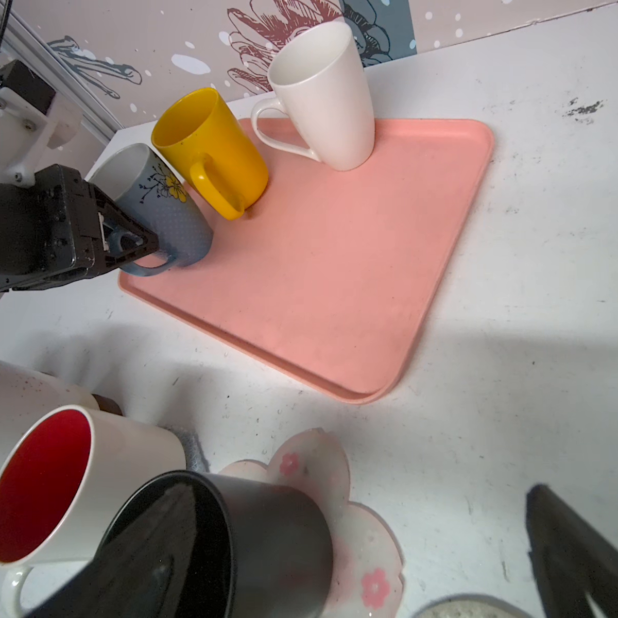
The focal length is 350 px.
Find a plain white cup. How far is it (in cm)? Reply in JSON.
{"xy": [318, 82], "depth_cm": 28.4}
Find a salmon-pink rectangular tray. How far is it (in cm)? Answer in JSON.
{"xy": [311, 286], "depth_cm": 31.8}
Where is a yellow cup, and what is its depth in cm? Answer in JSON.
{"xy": [202, 140], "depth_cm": 32.6}
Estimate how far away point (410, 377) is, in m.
0.251
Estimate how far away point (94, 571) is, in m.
0.065
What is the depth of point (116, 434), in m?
0.228
